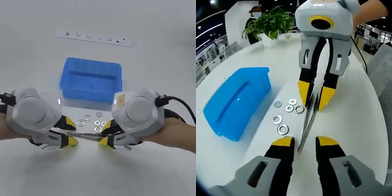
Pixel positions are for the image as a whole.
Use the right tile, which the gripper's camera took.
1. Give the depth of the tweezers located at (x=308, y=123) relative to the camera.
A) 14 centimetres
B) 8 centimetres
A
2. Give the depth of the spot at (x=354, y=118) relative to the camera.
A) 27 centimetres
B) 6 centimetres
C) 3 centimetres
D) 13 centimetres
D
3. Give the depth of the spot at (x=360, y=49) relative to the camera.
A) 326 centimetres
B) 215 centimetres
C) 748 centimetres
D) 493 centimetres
A
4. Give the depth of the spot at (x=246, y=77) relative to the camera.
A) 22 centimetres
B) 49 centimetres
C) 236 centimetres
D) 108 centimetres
A
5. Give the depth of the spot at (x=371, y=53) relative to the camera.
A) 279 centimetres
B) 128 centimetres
A
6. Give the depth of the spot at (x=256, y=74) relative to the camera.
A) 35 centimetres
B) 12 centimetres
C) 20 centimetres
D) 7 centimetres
C
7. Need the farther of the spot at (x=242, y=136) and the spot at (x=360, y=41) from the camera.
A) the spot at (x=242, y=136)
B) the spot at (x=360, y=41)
B
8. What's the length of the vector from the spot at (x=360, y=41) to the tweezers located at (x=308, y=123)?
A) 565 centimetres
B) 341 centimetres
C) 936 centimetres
A
